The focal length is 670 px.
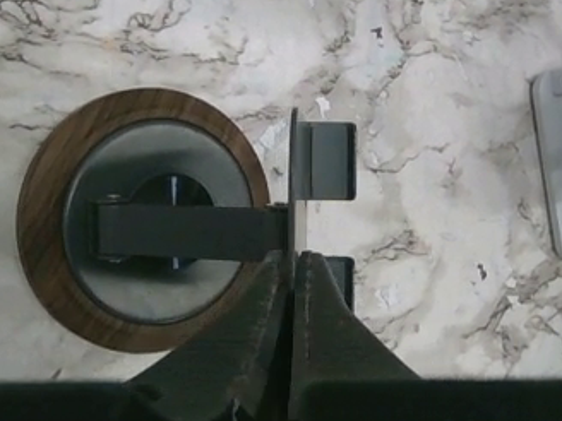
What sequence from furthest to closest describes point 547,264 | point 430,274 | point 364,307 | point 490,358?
point 547,264 → point 490,358 → point 430,274 → point 364,307

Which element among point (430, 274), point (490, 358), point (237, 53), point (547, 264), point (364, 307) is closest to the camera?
point (237, 53)

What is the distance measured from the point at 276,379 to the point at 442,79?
0.273 metres

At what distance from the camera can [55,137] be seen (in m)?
0.222

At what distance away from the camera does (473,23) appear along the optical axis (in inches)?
13.27

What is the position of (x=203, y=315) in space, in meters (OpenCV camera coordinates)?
(-0.028, 0.038, 0.248)

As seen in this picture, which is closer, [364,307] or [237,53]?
[237,53]

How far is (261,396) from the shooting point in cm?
7.7

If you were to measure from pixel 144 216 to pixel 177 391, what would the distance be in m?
0.135

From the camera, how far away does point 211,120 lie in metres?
0.251

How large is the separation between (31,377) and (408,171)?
0.183 metres

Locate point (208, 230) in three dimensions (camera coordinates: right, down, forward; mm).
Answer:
(-21, 6, 201)

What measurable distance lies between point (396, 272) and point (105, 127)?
6.07 inches

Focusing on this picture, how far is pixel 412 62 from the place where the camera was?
0.315 m

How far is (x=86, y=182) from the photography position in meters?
0.223

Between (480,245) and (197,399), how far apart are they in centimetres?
29.7

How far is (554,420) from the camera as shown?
0.033 meters

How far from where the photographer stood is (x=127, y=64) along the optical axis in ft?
0.786

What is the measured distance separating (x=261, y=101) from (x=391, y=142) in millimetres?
72

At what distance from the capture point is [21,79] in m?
0.221

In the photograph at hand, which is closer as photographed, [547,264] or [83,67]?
[83,67]

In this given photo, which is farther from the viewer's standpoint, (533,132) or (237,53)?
(533,132)

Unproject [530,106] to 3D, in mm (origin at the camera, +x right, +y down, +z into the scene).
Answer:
(140, -58, 366)
